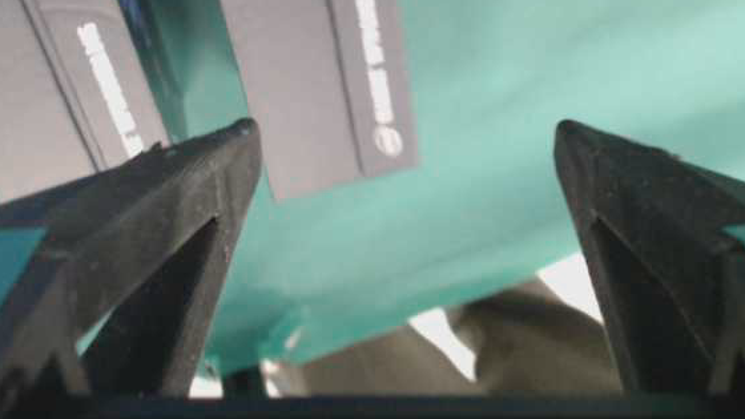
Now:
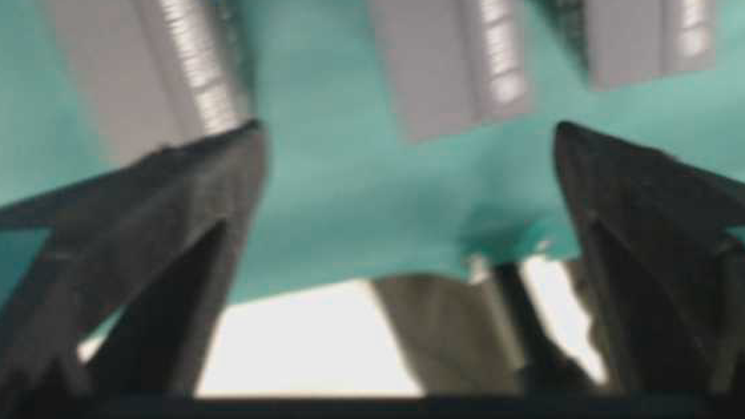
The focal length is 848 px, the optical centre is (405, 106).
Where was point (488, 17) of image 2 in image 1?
[120, 125]
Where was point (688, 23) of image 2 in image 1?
[381, 118]
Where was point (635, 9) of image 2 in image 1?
[312, 107]
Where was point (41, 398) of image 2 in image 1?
on the gripper
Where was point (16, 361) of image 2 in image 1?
on the gripper
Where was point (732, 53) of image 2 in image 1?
[490, 123]
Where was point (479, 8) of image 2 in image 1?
[105, 115]
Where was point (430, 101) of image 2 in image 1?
hidden
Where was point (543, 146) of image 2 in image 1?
[284, 234]
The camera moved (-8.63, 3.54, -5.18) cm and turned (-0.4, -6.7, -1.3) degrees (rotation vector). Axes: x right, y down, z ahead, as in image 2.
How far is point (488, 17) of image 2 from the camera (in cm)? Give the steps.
Match in image 1: (120, 125)
Lens distortion: small
With the camera's turn undone = (120, 125) rotated by (0.4, 6.7, 1.3) degrees = (226, 113)
Shift in x = 226 - 488 = -262 px
Pixels from centre = 226 - 405 = -179 px
Depth = (focal length * move right - pixels from centre * move ahead) / shift = (848 * (-8.63) - (-179) * (-5.18)) / (-262) = (-7318.24 - 927.22) / (-262) = -8245.46 / (-262) = 31.5 cm
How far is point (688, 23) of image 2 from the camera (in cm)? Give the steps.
Match in image 1: (381, 118)
Lens distortion: small
With the camera's turn undone = (381, 118) rotated by (0.4, 6.7, 1.3) degrees = (480, 113)
Shift in x = 480 - 688 = -208 px
Pixels from centre = 480 - 405 = 75 px
Depth = (focal length * move right - pixels from centre * move ahead) / shift = (848 * (-8.63) - 75 * (-5.18)) / (-208) = (-7318.24 - (-388.5)) / (-208) = -6929.74 / (-208) = 33.3 cm
